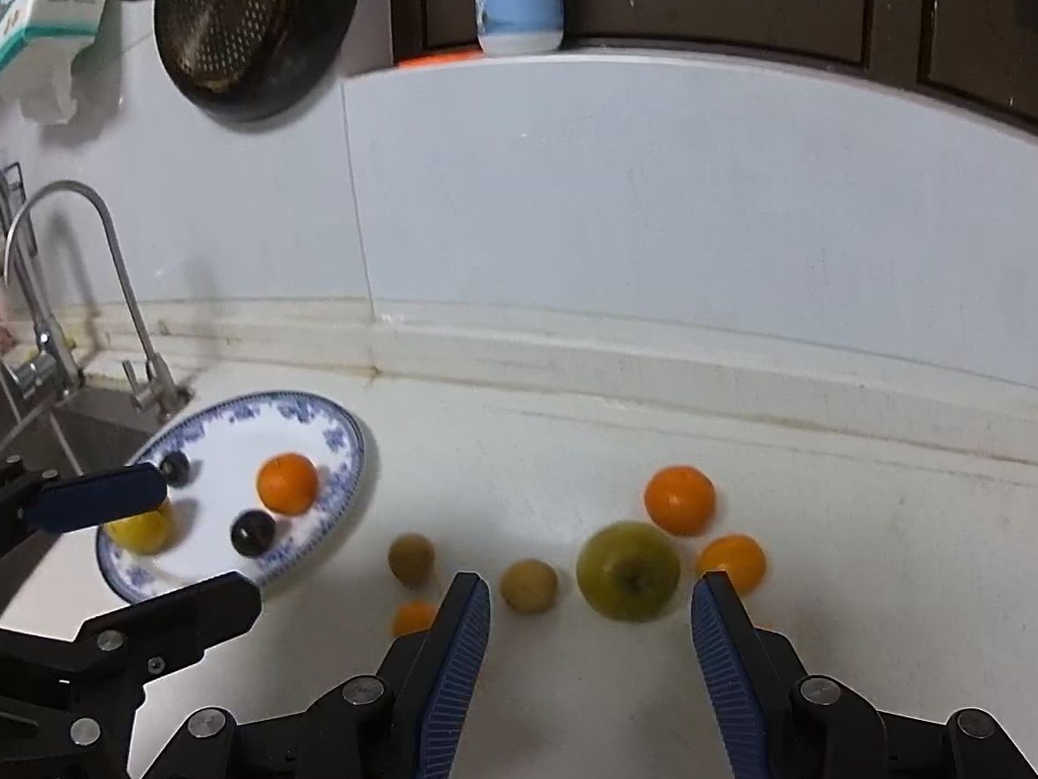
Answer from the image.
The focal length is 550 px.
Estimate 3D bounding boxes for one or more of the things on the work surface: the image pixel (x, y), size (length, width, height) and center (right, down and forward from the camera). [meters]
1. green round fruit: [628, 571], [0.047, 0.033, 0.046], [0.050, 0.091, 0.244] m

